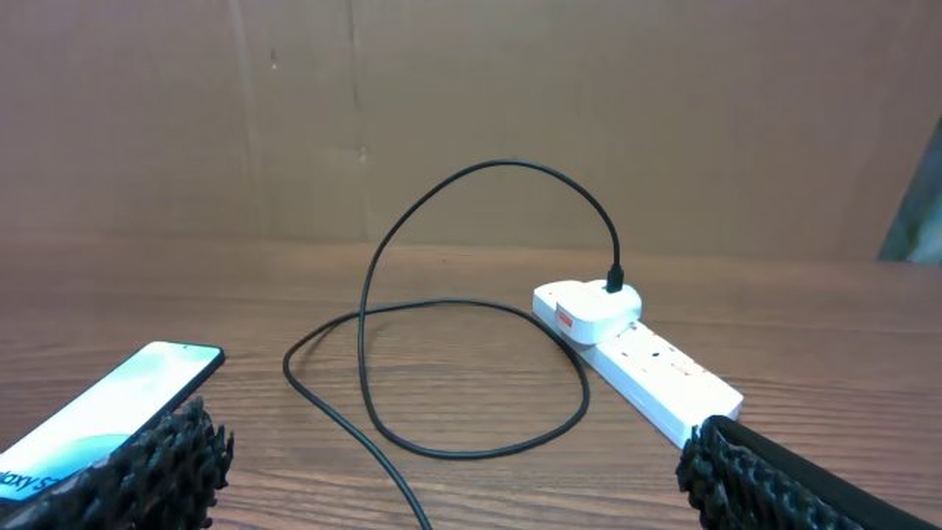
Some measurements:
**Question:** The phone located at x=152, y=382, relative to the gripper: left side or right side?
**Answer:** left

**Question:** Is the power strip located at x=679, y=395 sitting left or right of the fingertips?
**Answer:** right

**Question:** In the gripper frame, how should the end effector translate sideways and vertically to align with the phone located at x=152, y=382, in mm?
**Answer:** left 249, down 169

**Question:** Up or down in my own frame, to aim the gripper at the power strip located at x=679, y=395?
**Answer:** down

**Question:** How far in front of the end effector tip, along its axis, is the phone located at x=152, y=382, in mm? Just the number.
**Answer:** 227

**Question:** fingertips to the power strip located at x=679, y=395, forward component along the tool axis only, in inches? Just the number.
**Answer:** 7.7

